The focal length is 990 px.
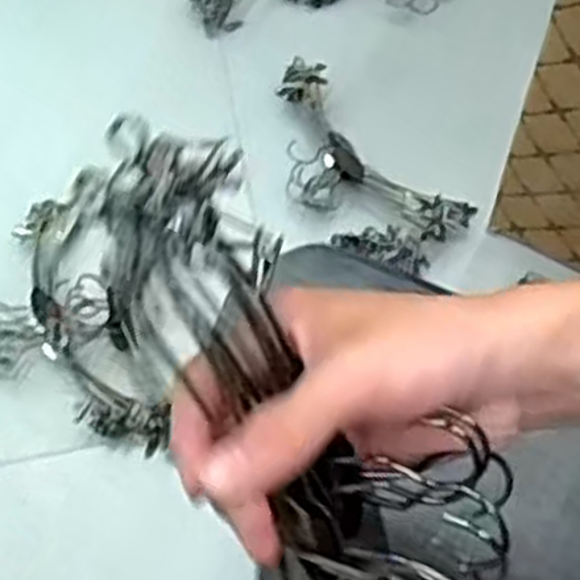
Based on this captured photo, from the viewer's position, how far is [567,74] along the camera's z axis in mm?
848

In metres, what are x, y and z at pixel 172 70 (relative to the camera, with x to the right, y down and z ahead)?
(-0.142, -0.265, 1.184)

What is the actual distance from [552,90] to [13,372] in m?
0.607

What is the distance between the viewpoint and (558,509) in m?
0.490

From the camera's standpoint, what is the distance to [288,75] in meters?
1.155

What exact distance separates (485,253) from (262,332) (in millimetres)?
776

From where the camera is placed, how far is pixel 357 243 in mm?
1098

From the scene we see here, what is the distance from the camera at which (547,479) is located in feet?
1.615

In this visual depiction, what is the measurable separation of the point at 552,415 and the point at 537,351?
36mm

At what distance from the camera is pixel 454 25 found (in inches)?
48.79

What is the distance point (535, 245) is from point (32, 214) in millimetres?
556

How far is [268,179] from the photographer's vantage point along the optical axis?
1.100 metres

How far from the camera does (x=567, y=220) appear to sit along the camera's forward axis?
3.321 ft

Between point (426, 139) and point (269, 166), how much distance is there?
28.7 cm

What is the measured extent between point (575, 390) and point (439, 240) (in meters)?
0.723

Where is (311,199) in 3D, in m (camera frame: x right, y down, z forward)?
(0.025, -0.102, 1.108)

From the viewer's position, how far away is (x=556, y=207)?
100.9 centimetres

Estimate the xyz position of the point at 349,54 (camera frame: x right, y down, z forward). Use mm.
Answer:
(77, -304, 1252)
